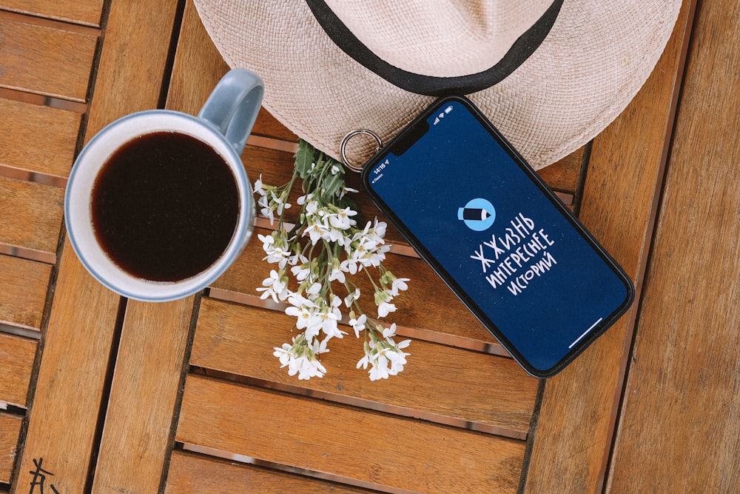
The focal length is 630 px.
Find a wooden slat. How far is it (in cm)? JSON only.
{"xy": [424, 370], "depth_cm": 38.0}
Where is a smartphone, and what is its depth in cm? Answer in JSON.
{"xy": [497, 236], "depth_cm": 34.4}
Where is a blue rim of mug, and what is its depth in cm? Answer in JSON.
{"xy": [221, 261], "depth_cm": 29.0}
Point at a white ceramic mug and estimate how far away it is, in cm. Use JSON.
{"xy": [206, 129], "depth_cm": 27.1}
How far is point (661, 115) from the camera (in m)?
0.371
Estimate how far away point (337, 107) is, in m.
0.329
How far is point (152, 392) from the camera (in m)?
0.381
